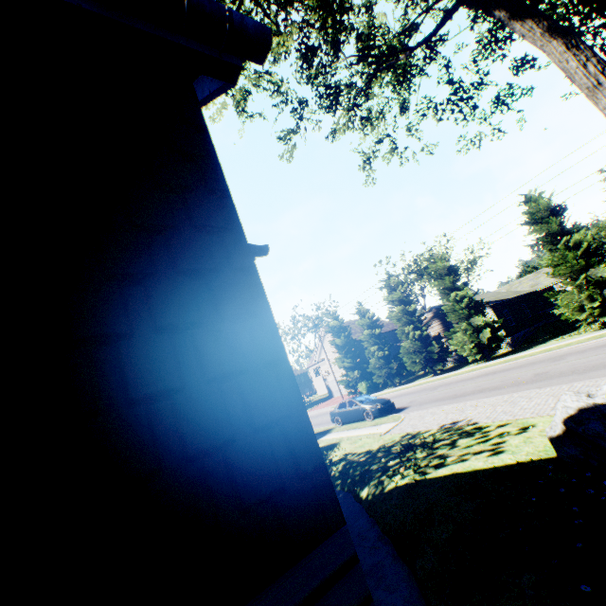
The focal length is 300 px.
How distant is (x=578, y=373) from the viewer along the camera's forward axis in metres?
12.2

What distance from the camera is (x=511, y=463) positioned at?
23.1 ft

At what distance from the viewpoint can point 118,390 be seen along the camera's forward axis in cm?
127

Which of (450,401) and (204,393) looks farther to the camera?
(450,401)

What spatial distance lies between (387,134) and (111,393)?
1761cm

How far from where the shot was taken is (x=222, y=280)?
1.74 m

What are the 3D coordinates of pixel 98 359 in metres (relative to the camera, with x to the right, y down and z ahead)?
(-0.86, 0.24, 1.27)

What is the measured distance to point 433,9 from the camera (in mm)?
12789

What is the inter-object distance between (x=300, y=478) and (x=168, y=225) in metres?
1.52

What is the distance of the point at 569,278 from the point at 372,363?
1941 cm

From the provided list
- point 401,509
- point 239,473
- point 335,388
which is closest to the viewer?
point 239,473

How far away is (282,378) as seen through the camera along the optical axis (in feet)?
5.51

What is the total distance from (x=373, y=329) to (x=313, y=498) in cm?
3512

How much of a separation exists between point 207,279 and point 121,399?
721 millimetres

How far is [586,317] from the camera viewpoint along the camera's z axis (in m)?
20.2

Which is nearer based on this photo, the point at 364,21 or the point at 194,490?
the point at 194,490

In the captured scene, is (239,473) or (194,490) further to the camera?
(239,473)

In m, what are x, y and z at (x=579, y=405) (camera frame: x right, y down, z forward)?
(5.62, 2.09, 6.17)

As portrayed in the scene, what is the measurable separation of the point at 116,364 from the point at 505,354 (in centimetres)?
3135

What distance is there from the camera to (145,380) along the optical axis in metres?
1.33

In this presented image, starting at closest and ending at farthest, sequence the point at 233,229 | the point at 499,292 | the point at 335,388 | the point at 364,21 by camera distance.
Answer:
the point at 233,229
the point at 364,21
the point at 499,292
the point at 335,388

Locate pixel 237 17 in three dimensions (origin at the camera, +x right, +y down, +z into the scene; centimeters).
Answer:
(-48, -210, 223)

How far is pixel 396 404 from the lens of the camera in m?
21.9
